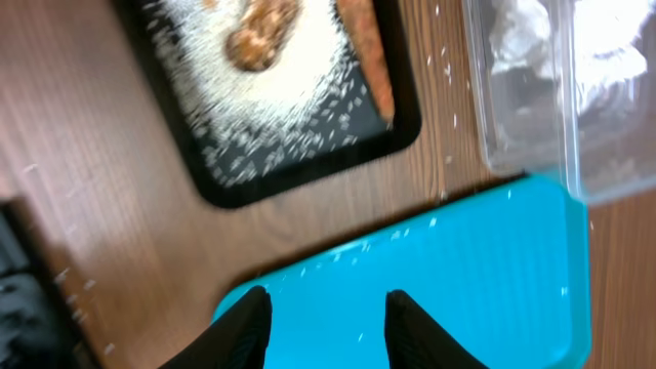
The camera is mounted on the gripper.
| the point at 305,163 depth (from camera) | 11.7 in |
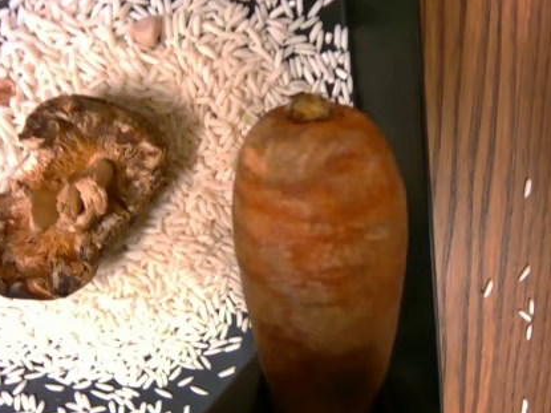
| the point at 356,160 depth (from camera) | 2.6 in |
